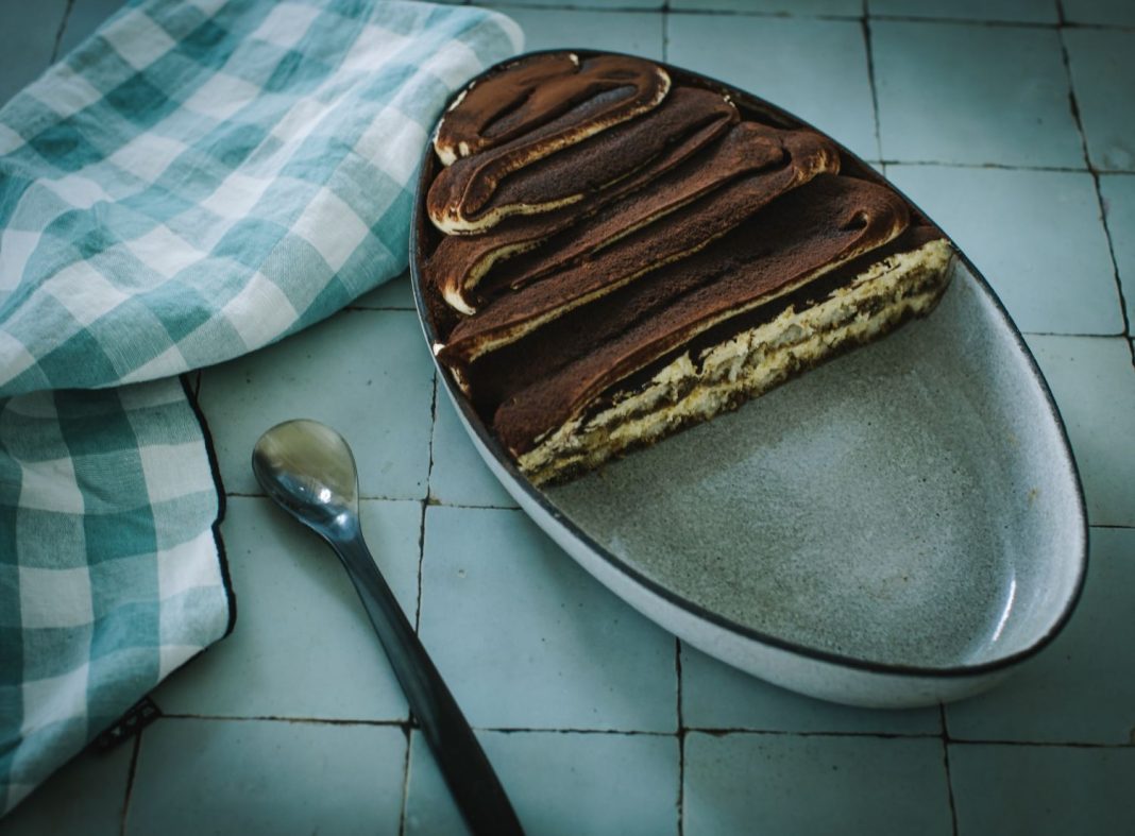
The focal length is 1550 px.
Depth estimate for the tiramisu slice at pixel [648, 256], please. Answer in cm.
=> Approx. 57.3 cm.
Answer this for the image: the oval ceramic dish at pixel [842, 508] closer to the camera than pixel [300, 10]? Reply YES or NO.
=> YES.
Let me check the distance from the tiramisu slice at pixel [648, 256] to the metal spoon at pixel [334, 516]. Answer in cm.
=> Approx. 15.3 cm.
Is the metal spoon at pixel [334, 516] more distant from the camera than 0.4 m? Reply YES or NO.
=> YES.
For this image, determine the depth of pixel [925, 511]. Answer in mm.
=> Approx. 577 mm.
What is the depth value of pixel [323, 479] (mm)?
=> Approx. 589 mm.
